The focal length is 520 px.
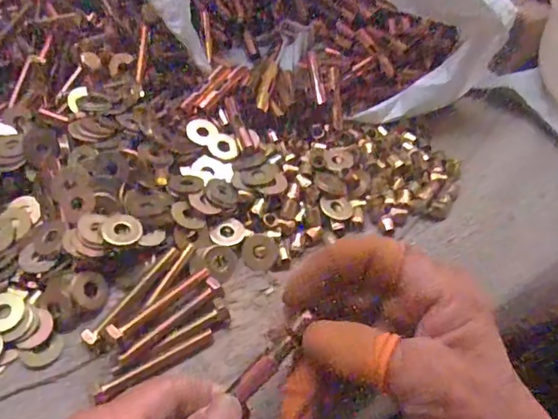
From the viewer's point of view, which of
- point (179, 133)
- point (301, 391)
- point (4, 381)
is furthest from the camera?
point (179, 133)

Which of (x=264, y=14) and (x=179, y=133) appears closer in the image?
(x=179, y=133)

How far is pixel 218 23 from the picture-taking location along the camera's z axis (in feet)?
1.33

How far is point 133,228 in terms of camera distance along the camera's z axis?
0.28 m

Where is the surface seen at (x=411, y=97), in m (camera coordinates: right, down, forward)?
(0.092, -0.078, 0.365)

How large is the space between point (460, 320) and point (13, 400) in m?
0.20

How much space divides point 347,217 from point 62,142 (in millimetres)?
178

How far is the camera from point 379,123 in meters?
0.37

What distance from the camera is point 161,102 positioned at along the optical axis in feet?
1.13

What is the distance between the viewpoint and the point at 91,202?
0.947 feet

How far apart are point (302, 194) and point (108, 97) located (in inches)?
5.45

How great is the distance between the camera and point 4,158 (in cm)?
31.7

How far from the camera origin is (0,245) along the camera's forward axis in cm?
30.1

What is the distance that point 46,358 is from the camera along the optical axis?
0.26 meters

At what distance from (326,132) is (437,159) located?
0.258ft

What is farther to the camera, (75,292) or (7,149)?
(7,149)

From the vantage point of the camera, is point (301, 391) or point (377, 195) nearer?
point (301, 391)

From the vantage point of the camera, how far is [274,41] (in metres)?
0.41

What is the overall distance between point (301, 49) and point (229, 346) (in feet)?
0.78

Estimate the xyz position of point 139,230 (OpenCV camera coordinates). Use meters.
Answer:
(-0.076, 0.012, 0.284)

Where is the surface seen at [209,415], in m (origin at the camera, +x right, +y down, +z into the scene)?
(-0.028, 0.085, 0.215)

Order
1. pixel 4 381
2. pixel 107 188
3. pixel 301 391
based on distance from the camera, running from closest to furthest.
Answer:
pixel 301 391 < pixel 4 381 < pixel 107 188

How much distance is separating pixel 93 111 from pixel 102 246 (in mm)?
94
